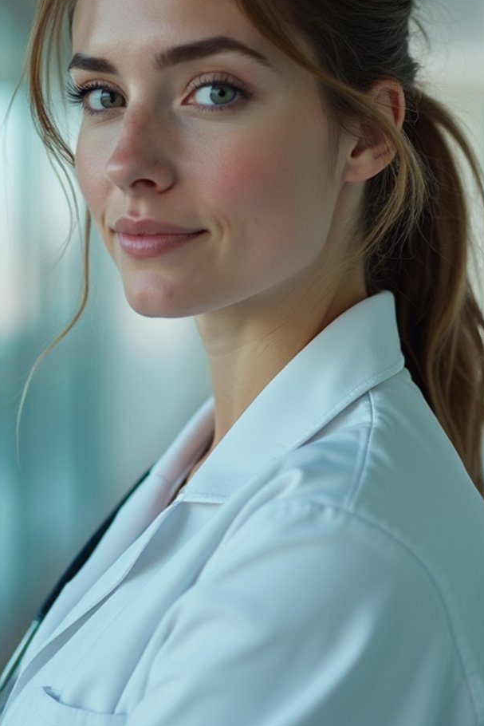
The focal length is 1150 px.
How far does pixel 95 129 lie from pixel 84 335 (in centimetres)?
538

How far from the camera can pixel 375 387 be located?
44.3 inches

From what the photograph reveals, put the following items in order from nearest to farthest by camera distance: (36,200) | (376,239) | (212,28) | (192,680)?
(192,680)
(212,28)
(376,239)
(36,200)

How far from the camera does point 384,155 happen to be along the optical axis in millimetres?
1301

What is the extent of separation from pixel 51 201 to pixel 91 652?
5299mm

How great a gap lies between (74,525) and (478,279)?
525 cm

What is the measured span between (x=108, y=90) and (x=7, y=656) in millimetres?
3979

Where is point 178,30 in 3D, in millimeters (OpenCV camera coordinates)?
(-62, -324, 1123)

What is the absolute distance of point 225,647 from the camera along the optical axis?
84cm

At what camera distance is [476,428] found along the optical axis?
1.48 meters

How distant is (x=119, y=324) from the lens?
752cm

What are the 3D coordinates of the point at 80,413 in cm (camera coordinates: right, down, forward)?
(-94, 30, 670)

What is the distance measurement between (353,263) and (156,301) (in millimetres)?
261

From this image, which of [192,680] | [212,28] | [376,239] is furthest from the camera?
[376,239]

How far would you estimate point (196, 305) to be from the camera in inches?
47.3

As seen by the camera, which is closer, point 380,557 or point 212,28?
point 380,557

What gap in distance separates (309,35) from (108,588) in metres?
0.59

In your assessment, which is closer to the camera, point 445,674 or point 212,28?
point 445,674

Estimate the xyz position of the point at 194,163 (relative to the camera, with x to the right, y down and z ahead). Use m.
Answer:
(-0.05, -0.20, 1.14)

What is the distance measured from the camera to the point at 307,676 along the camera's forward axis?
83 cm

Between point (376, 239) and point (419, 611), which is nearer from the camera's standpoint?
point (419, 611)

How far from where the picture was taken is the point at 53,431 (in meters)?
6.09

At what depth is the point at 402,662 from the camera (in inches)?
33.7
